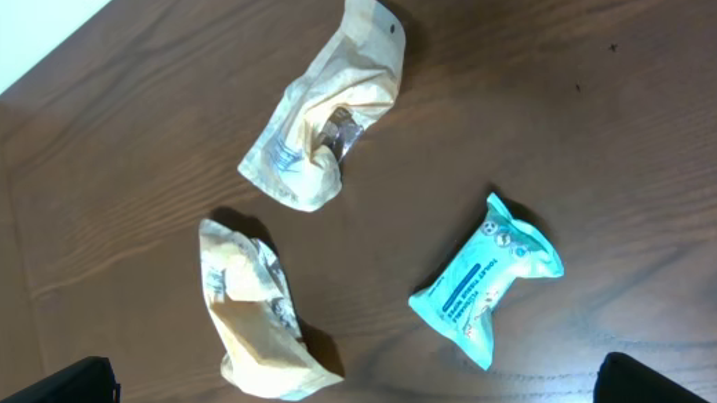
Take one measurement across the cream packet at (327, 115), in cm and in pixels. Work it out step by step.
True size ≈ 20.5 cm
Edge pixels: (276, 199), (391, 12)
Size in the image = √((391 − 276)² + (199 − 12)²) = 220 px
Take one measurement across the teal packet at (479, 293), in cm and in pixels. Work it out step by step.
True size ≈ 11.3 cm
Edge pixels: (445, 336), (533, 226)
Size in the image = √((533 − 445)² + (336 − 226)²) = 141 px
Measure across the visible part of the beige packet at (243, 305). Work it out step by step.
True size ≈ 20.8 cm
Edge pixels: (200, 224), (294, 399)
Size in the image = √((294 − 200)² + (399 − 224)²) = 199 px
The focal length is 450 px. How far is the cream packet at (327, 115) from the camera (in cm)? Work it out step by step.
Depth = focal length × true size ÷ size in the image = 450 × 20.5 ÷ 220 = 41.9 cm
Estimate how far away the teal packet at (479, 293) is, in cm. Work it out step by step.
Depth = focal length × true size ÷ size in the image = 450 × 11.3 ÷ 141 = 36.1 cm
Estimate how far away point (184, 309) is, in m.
0.547
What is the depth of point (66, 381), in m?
0.079
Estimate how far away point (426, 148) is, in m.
0.420
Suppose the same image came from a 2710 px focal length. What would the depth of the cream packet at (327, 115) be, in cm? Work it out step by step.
Depth = focal length × true size ÷ size in the image = 2710 × 20.5 ÷ 220 = 252.5 cm
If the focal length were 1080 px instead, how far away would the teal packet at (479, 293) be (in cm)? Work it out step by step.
Depth = focal length × true size ÷ size in the image = 1080 × 11.3 ÷ 141 = 86.6 cm
